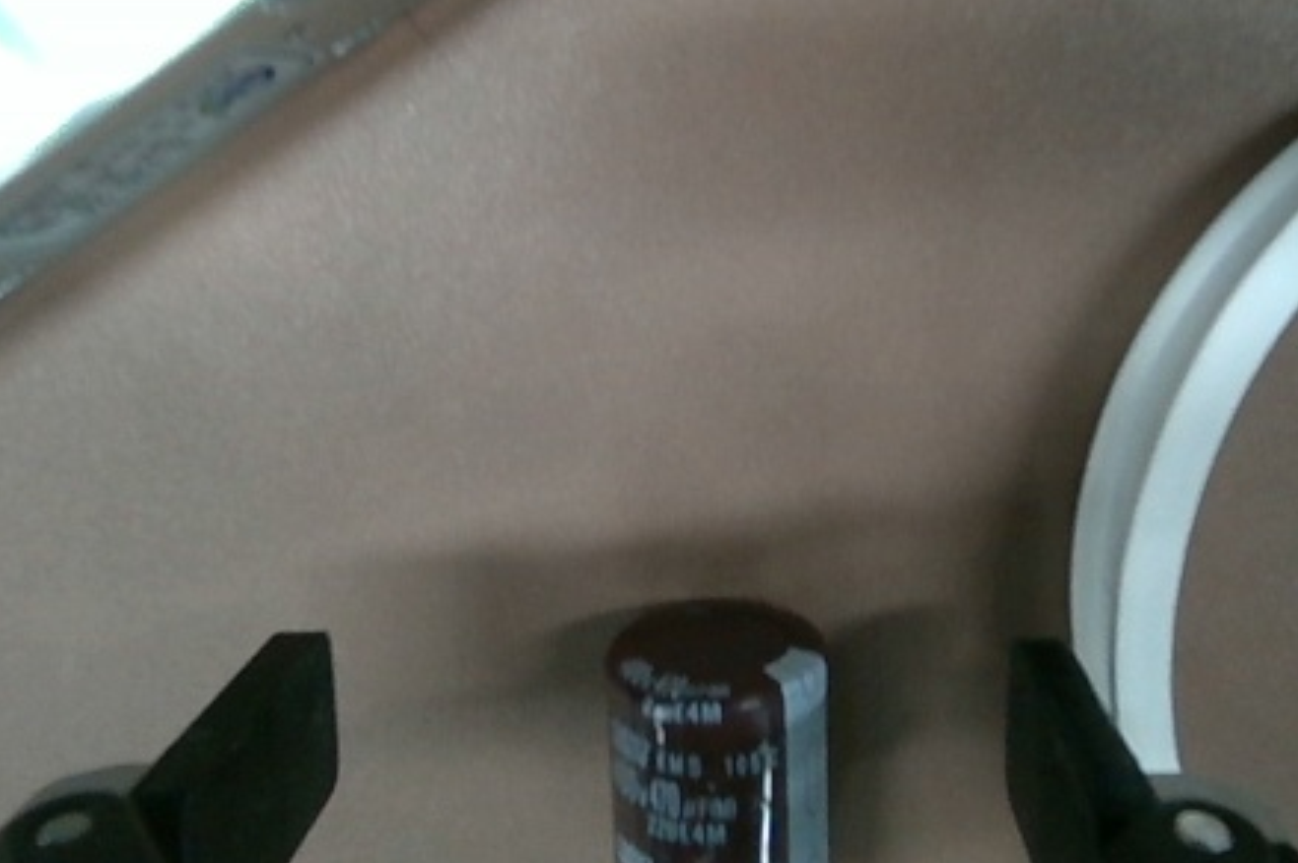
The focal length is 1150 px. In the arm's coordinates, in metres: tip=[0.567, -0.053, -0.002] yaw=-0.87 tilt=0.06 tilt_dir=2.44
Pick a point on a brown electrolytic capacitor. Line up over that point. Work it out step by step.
Brown electrolytic capacitor: pixel (719, 790)
Spot straight below the gripper: (670, 699)
Offset right in the picture ≈ 0.009 m
Offset up in the picture ≈ -0.001 m
Picture right, in the arm's axes = (cos(yaw), sin(yaw)) = (cos(-0.87), sin(-0.87)) = (0.645, -0.764)
Picture up, in the arm's axes = (-sin(yaw), cos(yaw)) = (0.764, 0.645)
Move = offset right · picture right + offset up · picture up = 0.009 · (0.645, -0.764) + (-0.001) · (0.764, 0.645) = (0.005, -0.008) m
Goal = tip + move = (0.567, -0.053) + (0.005, -0.008) = (0.572, -0.061) m
Length of the move = √(0.005² + (-0.008)²) = 0.009 m
Lined up before moving (within 0.02 m)? 0.009 < 0.02, so yes
